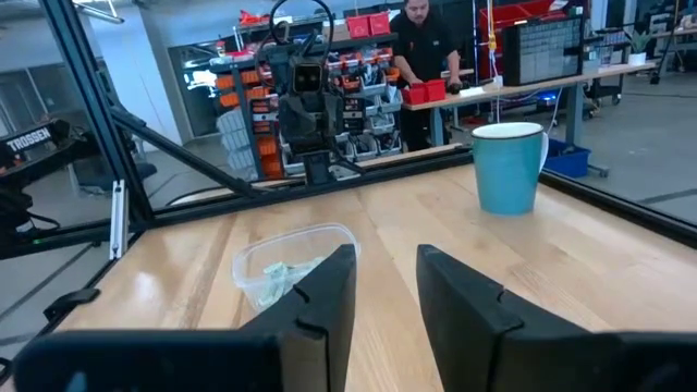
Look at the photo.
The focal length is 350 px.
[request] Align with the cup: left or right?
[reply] Right.
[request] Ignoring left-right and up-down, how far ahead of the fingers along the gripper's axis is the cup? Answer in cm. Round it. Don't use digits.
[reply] Thirty-seven centimetres.
